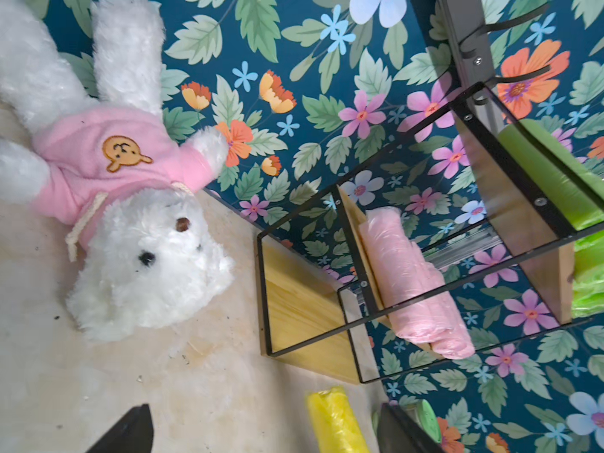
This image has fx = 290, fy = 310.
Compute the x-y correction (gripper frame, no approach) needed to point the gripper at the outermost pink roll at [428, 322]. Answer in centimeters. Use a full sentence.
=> To center the outermost pink roll at [428, 322] on the tool axis, the gripper moves 17.2 cm to the right and 11.2 cm down.
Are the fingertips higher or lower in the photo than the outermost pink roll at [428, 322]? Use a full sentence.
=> The fingertips are lower in the photo.
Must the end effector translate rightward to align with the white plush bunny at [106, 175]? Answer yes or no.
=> No.
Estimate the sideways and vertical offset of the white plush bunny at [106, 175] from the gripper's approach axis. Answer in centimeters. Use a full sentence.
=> The alignment correction needed for the white plush bunny at [106, 175] in the gripper frame is 14.0 cm to the left and 3.7 cm up.
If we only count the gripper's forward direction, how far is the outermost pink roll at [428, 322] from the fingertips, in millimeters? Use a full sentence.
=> The forward distance from the fingertips along the approach axis to the outermost pink roll at [428, 322] is 186 mm.
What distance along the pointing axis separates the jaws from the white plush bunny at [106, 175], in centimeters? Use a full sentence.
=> In the pointing direction, the distance still to close between the jaws and the white plush bunny at [106, 175] is 18.6 cm.
